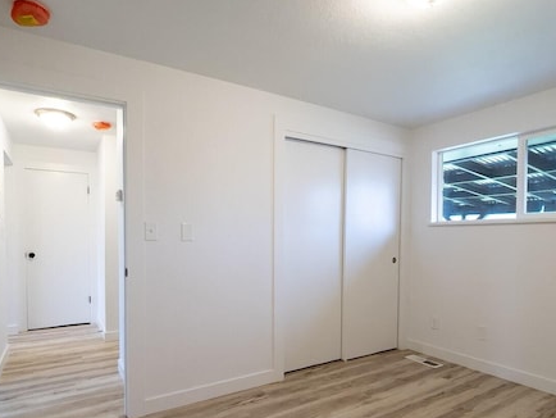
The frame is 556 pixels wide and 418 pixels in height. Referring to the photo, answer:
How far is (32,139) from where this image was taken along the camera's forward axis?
12.8 feet

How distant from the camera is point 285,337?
270 centimetres

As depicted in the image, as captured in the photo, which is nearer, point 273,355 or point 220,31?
point 220,31

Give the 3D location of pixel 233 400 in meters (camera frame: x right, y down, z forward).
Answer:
(-0.31, 1.36, 2.21)

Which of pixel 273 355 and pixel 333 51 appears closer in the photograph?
pixel 333 51

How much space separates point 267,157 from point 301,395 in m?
1.80

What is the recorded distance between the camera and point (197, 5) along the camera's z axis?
1717 millimetres

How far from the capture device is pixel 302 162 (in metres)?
2.93

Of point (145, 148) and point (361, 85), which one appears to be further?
point (361, 85)

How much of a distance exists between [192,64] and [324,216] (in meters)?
1.59

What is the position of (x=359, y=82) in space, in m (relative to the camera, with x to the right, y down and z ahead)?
(0.58, -0.89, 2.54)

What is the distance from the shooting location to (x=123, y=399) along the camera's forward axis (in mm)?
2202

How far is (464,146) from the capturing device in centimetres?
320

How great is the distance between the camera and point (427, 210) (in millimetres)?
3386

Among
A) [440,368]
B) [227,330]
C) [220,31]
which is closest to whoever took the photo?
[220,31]

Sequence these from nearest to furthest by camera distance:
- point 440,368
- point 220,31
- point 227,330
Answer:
point 220,31 → point 227,330 → point 440,368

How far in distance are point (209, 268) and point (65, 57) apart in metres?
1.52

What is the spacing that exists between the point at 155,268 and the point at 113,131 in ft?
6.87

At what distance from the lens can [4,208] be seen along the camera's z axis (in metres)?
3.43

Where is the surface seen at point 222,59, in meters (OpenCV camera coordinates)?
(-0.35, -0.91, 2.20)

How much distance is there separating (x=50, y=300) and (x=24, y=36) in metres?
3.48

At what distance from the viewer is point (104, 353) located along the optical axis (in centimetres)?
317

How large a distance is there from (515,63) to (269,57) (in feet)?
5.07
